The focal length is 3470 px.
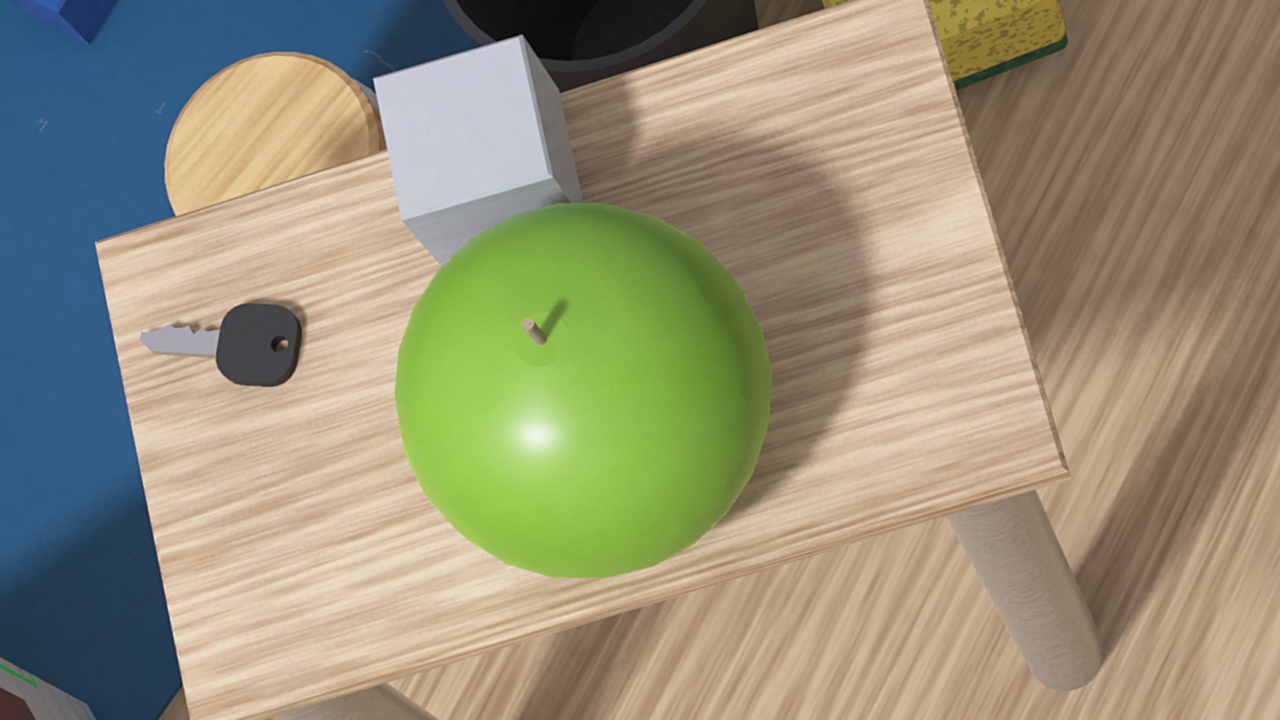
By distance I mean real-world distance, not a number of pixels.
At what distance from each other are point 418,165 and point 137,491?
28.0cm

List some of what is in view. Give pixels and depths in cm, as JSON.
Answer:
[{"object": "key", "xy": [239, 344], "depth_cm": 76.8}]

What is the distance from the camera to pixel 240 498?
0.761 metres

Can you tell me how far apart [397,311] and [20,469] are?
0.878ft

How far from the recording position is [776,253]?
0.750 meters

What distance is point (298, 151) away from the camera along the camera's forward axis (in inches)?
35.01

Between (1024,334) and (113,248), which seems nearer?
(1024,334)

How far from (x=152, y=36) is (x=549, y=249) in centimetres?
37.2

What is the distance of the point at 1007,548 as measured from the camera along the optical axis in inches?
30.41

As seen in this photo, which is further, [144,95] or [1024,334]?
[144,95]

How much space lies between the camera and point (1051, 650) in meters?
0.870

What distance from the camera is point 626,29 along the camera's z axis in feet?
3.258

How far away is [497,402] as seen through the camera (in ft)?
2.230

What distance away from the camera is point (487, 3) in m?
0.935

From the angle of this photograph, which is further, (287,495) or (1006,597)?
(1006,597)

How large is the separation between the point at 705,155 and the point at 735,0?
162 millimetres

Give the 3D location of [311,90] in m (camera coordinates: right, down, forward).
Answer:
(-0.085, -0.069, 0.894)

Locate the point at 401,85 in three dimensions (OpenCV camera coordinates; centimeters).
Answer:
(-5.1, -5.9, 74.4)
